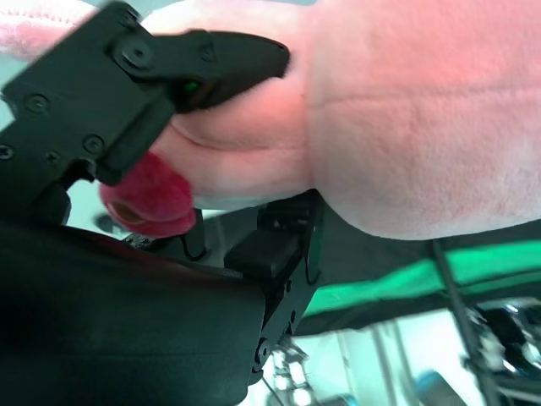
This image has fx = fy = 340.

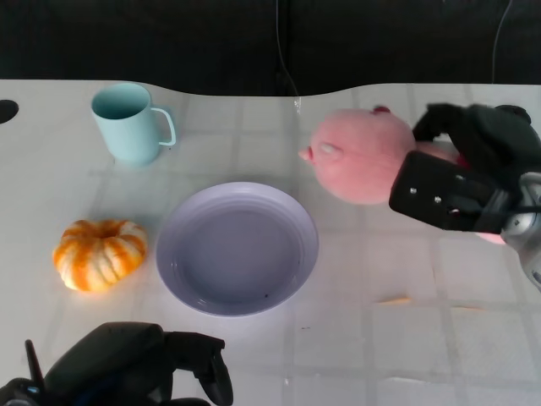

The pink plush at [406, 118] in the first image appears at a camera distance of 9 cm.
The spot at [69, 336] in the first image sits 5 cm from the camera.
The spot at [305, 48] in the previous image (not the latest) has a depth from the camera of 9 cm.
